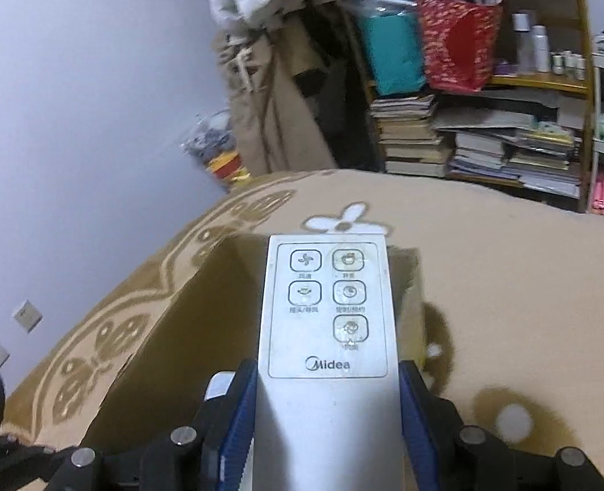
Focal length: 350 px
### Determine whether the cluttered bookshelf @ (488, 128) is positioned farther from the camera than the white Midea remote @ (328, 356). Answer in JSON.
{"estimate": true}

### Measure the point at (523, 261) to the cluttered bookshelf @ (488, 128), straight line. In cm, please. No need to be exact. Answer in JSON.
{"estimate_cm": 77}

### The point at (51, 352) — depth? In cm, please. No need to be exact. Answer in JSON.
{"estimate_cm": 44}

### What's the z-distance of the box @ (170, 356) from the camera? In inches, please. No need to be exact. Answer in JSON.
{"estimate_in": 8}

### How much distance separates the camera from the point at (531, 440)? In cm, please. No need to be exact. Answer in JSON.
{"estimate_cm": 17}

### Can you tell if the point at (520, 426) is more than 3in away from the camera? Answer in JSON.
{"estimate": true}

